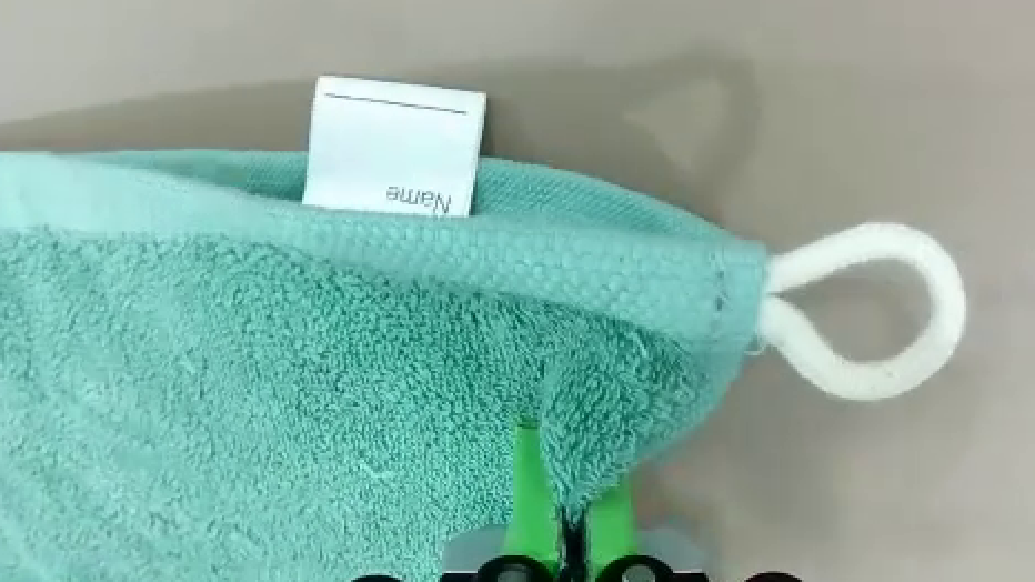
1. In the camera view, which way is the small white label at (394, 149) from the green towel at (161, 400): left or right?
right
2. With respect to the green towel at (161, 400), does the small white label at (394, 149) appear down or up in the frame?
up
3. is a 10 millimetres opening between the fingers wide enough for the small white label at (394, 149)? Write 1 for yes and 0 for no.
0
